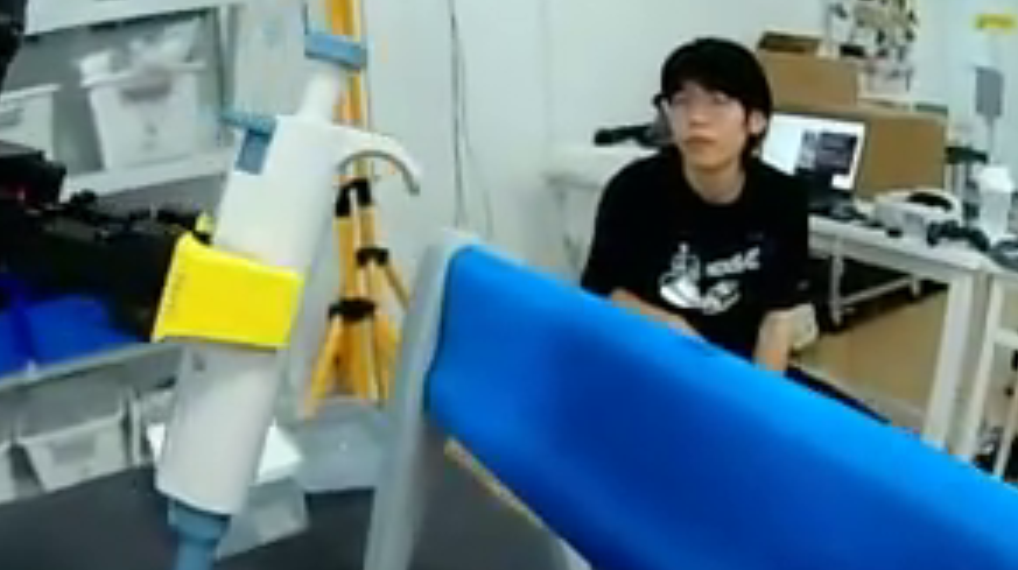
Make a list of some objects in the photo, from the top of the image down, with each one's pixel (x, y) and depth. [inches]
1. white storage bin: [141, 117]; 63.0 in
2. cardboard box: [900, 148]; 106.2 in
3. open laptop: [823, 152]; 71.1 in
4. white desk: [578, 176]; 91.0 in
5. blue storage bin: [68, 326]; 63.2 in
6. white storage bin: [68, 438]; 68.6 in

